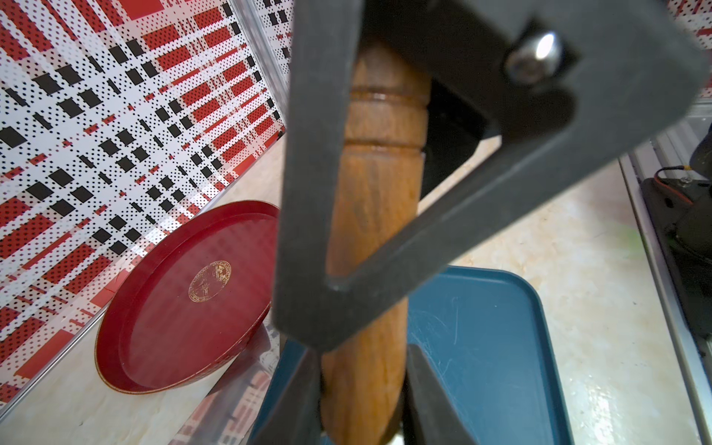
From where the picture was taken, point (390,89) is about 2 inches away.
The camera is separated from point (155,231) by 21 inches.
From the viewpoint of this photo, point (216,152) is 24 inches away.
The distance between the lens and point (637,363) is 9 inches.
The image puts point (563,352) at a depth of 9 inches.
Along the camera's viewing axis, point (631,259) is 11 inches out.
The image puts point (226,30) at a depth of 23 inches.
